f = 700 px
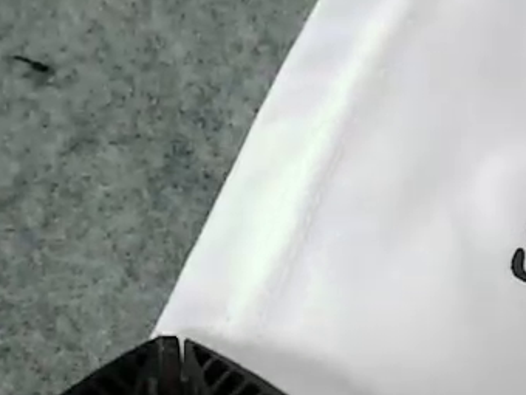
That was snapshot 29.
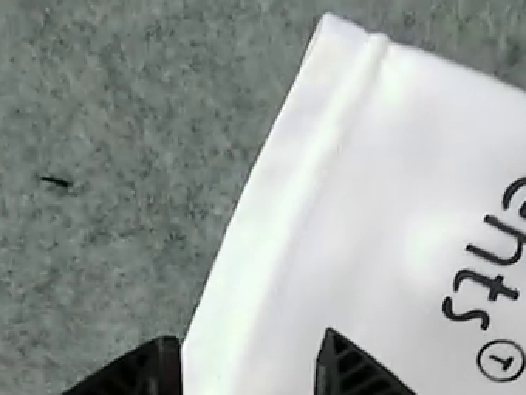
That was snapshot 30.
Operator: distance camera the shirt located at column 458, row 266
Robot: roughly 0.182 m
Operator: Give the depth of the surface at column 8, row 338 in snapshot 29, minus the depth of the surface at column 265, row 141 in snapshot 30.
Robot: -0.042 m
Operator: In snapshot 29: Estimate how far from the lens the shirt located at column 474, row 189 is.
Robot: roughly 0.141 m
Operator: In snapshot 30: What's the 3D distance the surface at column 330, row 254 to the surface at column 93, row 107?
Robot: roughly 0.070 m
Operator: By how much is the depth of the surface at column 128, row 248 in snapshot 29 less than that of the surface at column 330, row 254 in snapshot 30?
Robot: 0.041 m
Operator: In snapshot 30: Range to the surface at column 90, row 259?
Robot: roughly 0.176 m
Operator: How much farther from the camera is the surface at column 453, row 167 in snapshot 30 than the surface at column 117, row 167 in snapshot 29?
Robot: 0.042 m
